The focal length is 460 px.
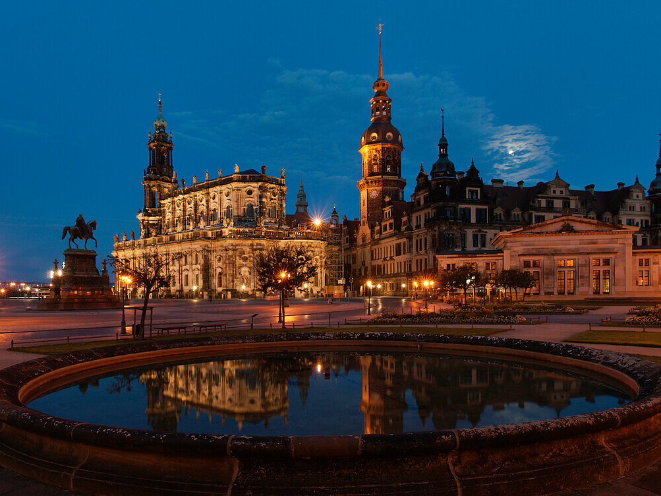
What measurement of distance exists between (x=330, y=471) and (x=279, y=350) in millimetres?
12820

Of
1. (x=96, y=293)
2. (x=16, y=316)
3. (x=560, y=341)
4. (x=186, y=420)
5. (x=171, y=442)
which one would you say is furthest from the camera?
(x=96, y=293)

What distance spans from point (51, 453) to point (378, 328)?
72.1 feet

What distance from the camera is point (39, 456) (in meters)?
6.45

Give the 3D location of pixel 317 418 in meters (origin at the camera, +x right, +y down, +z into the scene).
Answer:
(-0.26, 3.56, 9.54)

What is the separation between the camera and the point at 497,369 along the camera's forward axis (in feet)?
47.7

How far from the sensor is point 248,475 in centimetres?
553

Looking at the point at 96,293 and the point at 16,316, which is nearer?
the point at 16,316

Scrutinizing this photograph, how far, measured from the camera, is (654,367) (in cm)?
1018

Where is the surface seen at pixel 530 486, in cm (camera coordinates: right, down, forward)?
(251, 300, 576)

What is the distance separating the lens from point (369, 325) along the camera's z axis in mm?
29210

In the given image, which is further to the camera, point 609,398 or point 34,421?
point 609,398

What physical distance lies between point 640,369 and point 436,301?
5470cm

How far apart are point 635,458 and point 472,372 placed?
24.9 feet

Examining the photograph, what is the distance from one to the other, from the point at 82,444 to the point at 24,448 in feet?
4.39

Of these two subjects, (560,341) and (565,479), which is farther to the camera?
(560,341)

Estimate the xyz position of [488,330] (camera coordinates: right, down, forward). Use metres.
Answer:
(8.54, 4.49, 24.85)

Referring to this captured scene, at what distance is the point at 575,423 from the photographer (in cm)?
605

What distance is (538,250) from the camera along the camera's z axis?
205 feet

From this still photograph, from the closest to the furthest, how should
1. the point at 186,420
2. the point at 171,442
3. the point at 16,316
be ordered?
1. the point at 171,442
2. the point at 186,420
3. the point at 16,316

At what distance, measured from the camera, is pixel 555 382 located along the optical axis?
12.6m

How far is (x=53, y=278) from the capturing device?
58447 mm

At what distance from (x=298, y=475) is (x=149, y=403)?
6886 millimetres
